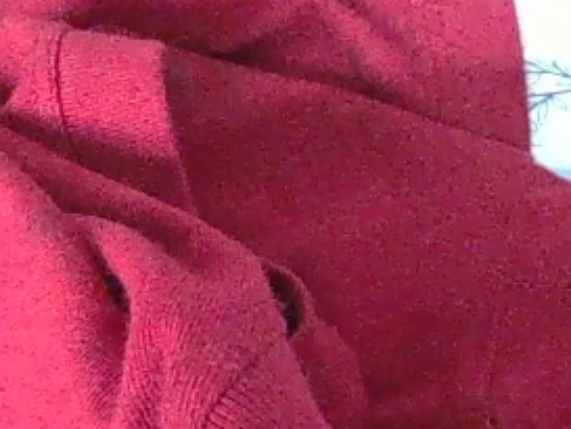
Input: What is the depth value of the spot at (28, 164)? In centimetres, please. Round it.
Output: About 16cm.
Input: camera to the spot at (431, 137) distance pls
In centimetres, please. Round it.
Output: Somewhere near 19cm.
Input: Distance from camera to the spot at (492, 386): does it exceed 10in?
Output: no
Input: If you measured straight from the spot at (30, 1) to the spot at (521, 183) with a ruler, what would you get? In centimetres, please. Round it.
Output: Around 13cm, point to point.
